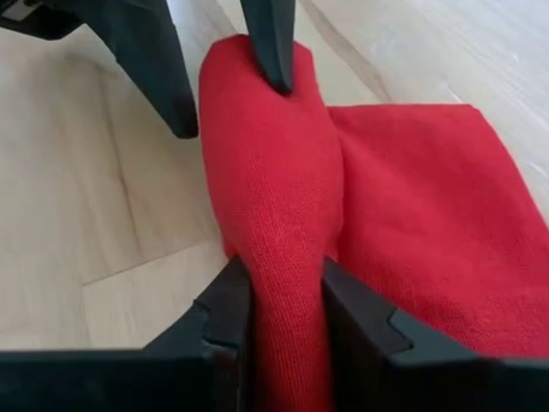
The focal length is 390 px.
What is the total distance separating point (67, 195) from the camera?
0.462 ft

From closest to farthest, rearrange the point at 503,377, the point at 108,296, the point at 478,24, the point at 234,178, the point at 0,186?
the point at 503,377 < the point at 234,178 < the point at 108,296 < the point at 0,186 < the point at 478,24

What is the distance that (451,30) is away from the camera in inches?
7.40

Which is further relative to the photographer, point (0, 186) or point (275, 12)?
point (0, 186)

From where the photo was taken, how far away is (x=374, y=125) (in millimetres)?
141

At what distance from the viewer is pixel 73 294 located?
0.12 metres

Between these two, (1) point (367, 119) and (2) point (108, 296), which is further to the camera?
(1) point (367, 119)

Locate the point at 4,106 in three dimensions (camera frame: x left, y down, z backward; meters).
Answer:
(0.120, -0.044, -0.163)

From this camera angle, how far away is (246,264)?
3.48 inches

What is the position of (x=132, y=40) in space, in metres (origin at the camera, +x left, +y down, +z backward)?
(0.045, -0.053, -0.121)

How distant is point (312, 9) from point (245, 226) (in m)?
0.15

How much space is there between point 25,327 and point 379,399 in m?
0.11

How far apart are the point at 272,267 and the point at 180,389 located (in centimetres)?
5.0

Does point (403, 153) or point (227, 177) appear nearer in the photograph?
point (227, 177)

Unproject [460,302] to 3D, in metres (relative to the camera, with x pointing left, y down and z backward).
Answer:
(-0.049, 0.026, -0.107)

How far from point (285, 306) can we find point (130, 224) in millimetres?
78

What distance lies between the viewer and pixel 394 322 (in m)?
0.07

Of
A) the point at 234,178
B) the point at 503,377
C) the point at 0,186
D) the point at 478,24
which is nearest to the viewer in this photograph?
the point at 503,377

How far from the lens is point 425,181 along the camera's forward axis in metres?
0.13

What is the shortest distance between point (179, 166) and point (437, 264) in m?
0.10

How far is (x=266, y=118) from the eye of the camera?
0.11 m

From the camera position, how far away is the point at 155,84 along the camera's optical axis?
0.401 feet

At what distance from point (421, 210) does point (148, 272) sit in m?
0.09
